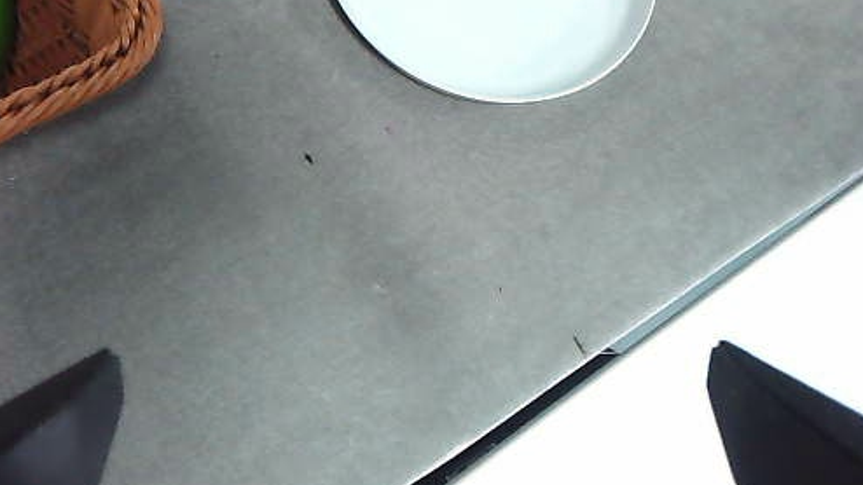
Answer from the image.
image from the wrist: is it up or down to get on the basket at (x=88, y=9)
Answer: up
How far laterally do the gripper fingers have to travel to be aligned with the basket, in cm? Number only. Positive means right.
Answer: -14.9
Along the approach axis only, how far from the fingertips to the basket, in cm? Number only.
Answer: 25.5
